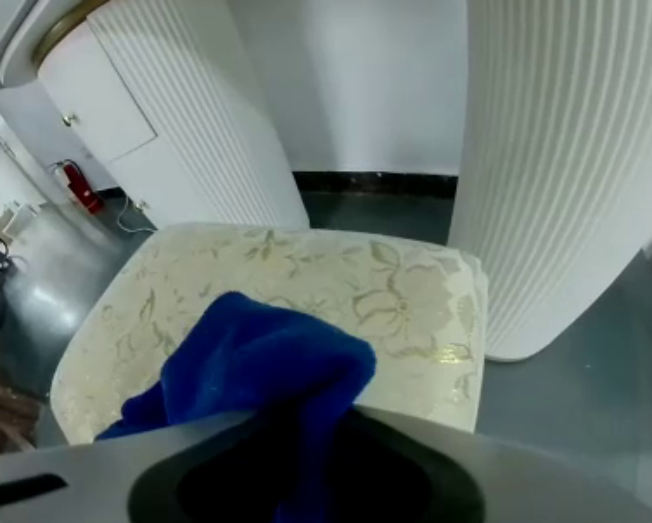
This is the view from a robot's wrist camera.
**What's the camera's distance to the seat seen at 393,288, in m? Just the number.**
0.156

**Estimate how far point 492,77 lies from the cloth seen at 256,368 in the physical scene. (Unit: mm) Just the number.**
321

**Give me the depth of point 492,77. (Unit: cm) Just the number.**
21.1

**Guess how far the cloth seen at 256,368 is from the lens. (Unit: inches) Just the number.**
3.8

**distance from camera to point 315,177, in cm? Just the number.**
95.4

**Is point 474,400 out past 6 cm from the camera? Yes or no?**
Yes.

